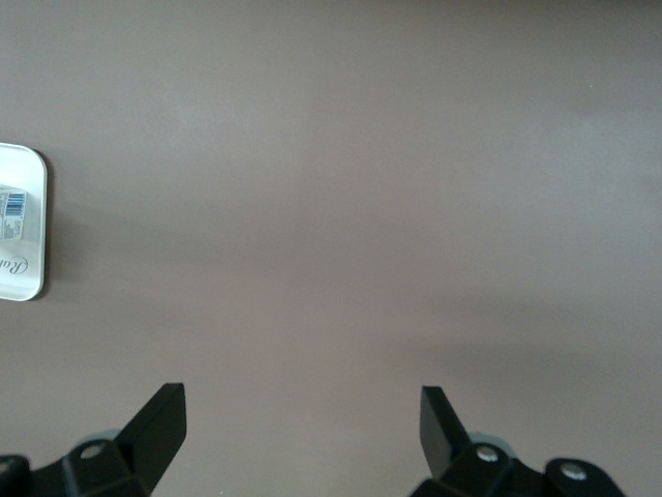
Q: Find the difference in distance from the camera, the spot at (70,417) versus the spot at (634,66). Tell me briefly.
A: 10.8 centimetres behind.
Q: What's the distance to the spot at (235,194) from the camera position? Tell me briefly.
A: 54.8 centimetres.
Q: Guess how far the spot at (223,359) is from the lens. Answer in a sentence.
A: It's 58.4 centimetres away.
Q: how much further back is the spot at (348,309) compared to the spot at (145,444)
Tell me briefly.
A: Roughly 44.7 centimetres farther from the camera.
